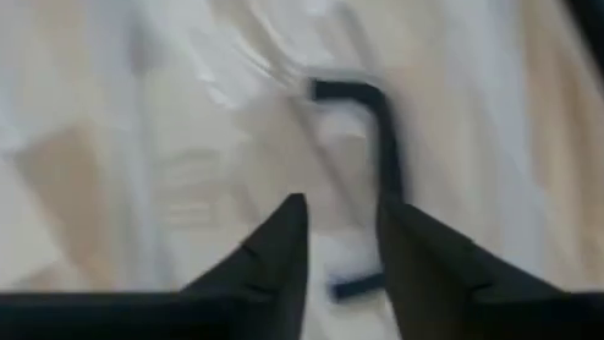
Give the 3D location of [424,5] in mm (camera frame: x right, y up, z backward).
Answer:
(58, 77, -180)

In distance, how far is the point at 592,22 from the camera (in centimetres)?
18.5

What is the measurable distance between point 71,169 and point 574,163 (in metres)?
0.23

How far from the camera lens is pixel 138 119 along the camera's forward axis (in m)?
0.17

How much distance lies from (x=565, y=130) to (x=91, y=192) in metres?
0.22

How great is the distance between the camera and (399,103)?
0.594ft

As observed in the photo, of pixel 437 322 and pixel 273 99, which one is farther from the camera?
pixel 273 99

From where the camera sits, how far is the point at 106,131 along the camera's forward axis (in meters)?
0.17

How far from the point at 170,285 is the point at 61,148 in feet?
0.25

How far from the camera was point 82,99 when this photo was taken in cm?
16.9

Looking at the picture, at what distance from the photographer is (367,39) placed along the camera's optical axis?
0.18m

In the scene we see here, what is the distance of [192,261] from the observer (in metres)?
0.18

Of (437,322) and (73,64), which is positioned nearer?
(437,322)

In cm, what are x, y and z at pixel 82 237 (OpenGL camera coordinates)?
(-9.5, -2.9, -17.2)

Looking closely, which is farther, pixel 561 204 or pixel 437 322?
pixel 561 204

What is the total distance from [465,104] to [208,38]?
0.402 ft

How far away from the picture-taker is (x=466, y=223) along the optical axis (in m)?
0.19

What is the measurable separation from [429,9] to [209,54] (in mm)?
104

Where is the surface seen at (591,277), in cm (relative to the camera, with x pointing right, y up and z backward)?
(14.2, -5.2, -19.3)

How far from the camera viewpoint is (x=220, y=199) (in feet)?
0.58
